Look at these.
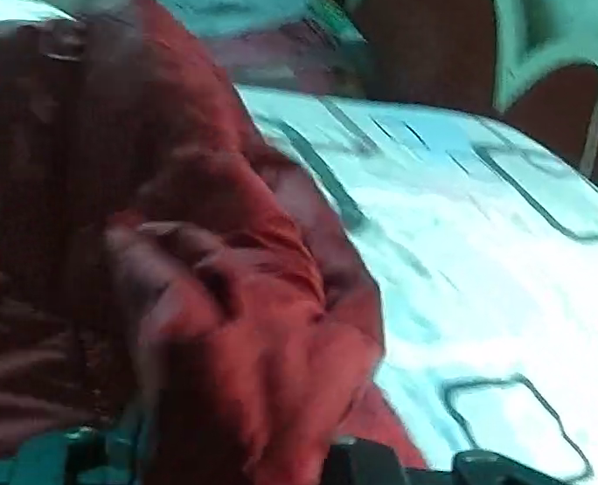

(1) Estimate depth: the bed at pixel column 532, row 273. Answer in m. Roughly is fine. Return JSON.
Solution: {"result_m": 0.65}
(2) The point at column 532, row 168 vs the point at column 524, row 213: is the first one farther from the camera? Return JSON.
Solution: {"result": true}
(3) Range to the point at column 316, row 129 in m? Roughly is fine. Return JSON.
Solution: {"result_m": 0.78}
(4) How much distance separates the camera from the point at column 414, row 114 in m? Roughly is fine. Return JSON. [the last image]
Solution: {"result_m": 0.95}
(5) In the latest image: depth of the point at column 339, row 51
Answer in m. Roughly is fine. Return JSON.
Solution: {"result_m": 1.49}
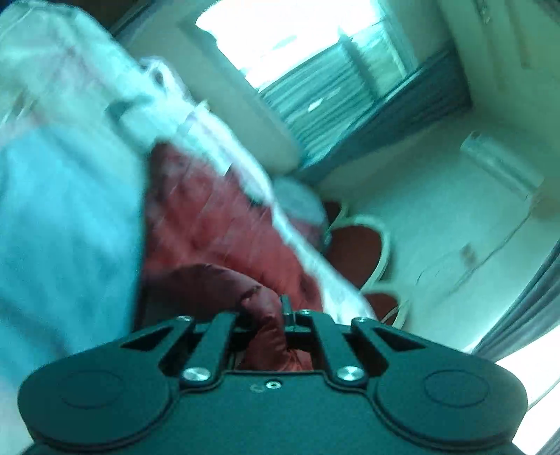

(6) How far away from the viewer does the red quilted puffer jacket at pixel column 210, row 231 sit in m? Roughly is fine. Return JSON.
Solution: {"result_m": 0.32}
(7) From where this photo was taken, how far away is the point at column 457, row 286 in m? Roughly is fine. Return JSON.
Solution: {"result_m": 1.14}
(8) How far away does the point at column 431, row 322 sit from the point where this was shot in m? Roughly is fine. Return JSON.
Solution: {"result_m": 1.15}
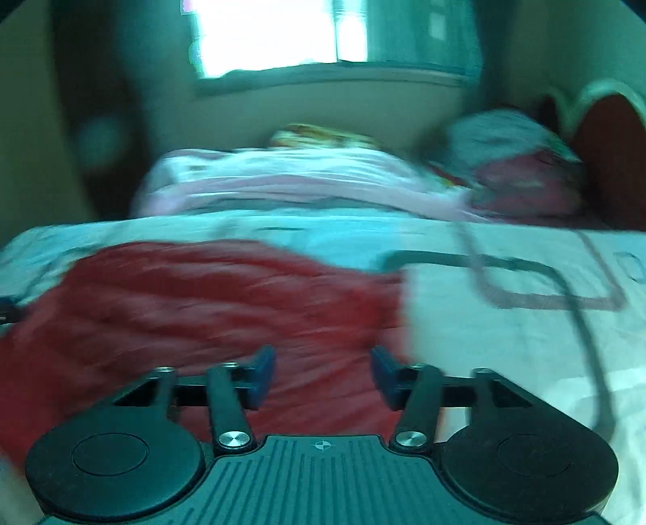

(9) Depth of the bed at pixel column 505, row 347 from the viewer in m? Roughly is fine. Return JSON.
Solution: {"result_m": 0.22}
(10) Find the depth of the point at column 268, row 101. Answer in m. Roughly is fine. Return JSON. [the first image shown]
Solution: {"result_m": 0.81}
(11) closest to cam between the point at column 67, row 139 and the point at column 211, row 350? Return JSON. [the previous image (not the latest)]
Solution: {"result": "point at column 211, row 350"}
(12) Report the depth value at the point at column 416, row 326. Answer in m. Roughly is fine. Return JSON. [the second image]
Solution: {"result_m": 1.19}
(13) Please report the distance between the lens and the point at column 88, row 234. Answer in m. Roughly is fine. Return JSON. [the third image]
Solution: {"result_m": 0.39}
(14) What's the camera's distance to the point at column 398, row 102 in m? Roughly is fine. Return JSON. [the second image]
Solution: {"result_m": 1.56}
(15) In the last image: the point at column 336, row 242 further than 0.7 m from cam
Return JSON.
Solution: {"result": false}
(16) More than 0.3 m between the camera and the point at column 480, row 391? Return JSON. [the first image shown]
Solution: {"result": true}
